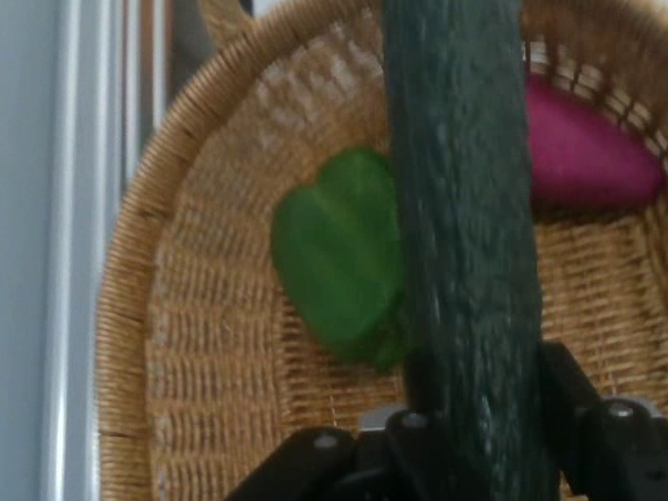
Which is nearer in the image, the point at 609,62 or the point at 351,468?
the point at 351,468

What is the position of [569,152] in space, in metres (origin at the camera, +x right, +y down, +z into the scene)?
(0.088, -0.037, 0.297)

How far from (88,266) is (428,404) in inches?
13.01

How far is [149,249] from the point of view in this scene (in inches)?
13.97

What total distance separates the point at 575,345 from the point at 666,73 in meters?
0.107

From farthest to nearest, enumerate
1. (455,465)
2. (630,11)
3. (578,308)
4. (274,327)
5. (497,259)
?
(274,327) > (578,308) > (630,11) > (497,259) > (455,465)

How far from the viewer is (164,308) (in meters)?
0.357

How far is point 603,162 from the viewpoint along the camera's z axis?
0.294 m

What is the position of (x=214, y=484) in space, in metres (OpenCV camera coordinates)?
(-0.052, 0.102, 0.344)

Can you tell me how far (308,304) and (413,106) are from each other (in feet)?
0.467

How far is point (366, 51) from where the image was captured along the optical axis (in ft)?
1.180

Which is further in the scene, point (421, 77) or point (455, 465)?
point (421, 77)

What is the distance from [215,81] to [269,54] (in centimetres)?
2.7

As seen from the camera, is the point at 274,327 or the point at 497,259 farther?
the point at 274,327

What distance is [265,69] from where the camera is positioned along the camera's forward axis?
1.174ft

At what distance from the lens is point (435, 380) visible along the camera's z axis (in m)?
0.170

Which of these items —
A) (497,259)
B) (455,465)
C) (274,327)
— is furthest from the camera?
(274,327)

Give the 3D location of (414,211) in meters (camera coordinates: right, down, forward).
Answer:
(0.018, -0.009, 0.178)

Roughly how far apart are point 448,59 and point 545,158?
0.133 meters

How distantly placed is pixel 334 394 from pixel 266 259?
0.074 metres

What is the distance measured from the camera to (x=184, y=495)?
1.104 feet

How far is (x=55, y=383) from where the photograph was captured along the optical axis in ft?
1.442

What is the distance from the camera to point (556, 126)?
0.982 ft
